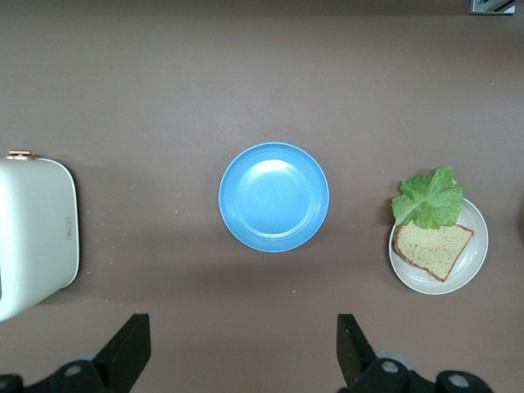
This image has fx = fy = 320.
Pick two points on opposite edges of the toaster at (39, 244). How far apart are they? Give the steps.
Real size ≈ 22.8 cm
Opposite edges: (39, 157), (39, 301)
Size in the image = 301 − 157 = 144 px
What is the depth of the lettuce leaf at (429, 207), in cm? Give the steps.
Real size ≈ 10.3 cm
Opposite edges: (422, 175), (434, 229)
Size in the image = √((434 − 422)² + (229 − 175)²) = 55 px
Distance from the camera = focal length × real size ÷ size in the image = 320 × 10.3 ÷ 55 = 59.9 cm
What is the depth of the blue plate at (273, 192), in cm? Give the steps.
Real size ≈ 19.8 cm
Opposite edges: (273, 142), (273, 251)
Size in the image = 251 − 142 = 109 px
Distance from the camera = focal length × real size ÷ size in the image = 320 × 19.8 ÷ 109 = 58.1 cm
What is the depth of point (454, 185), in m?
0.61
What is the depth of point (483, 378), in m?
0.66
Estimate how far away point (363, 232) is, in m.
0.61
